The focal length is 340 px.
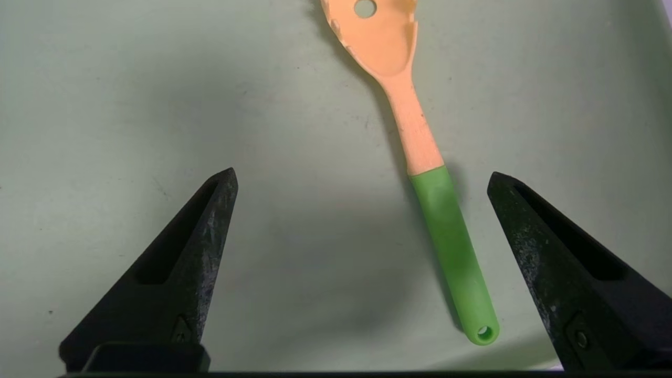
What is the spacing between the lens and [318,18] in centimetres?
15.0

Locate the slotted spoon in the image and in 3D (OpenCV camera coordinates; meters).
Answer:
[453, 247], at (0.048, 0.023, 0.137)

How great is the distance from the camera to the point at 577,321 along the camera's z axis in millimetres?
77

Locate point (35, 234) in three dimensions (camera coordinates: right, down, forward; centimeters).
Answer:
(-14.2, 2.1, 15.9)

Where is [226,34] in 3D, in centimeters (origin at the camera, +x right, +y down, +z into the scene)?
(-4.9, -7.1, 15.3)

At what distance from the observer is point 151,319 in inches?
2.58

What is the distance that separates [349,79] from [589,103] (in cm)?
10.5

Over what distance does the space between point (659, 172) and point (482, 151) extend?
75 mm

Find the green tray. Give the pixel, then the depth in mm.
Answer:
(314, 294), 152 mm

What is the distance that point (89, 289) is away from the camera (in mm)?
158

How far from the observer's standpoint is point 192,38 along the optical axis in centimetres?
15.3

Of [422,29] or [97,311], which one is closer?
[97,311]

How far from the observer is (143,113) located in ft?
0.509

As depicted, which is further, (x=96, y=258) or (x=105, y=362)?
(x=96, y=258)

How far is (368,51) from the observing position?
13.9cm

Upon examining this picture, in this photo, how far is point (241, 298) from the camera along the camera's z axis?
154 mm

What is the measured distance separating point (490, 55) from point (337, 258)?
0.112m

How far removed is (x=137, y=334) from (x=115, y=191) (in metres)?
0.117
